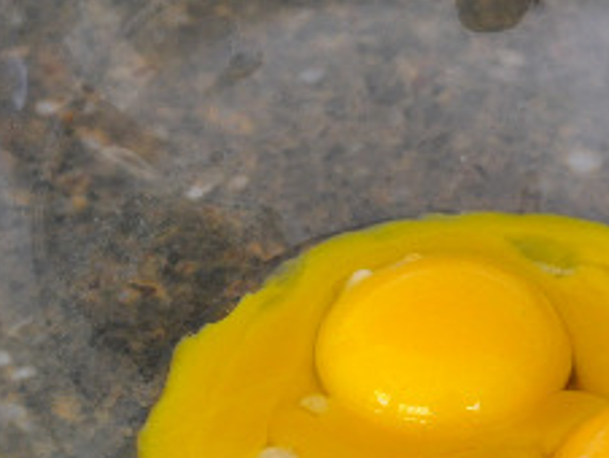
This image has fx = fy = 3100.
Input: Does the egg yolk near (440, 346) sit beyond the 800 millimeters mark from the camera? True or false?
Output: False
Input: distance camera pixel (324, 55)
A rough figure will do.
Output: 537 millimeters
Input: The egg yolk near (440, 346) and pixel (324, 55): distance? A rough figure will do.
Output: 77 millimeters
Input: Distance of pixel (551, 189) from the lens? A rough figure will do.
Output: 531 millimeters
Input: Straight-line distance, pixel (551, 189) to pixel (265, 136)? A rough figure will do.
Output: 50 millimeters
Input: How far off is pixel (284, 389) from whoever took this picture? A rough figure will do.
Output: 488 millimeters
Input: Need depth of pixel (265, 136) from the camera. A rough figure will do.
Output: 529 millimeters
